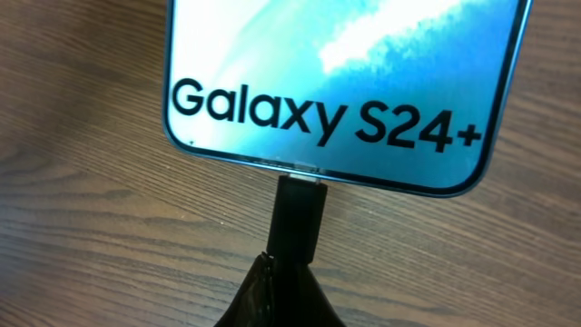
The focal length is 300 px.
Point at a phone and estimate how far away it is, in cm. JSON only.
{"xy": [339, 90], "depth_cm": 6.6}
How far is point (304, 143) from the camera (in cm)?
7.0
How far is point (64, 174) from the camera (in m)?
0.25
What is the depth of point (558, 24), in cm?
21.6
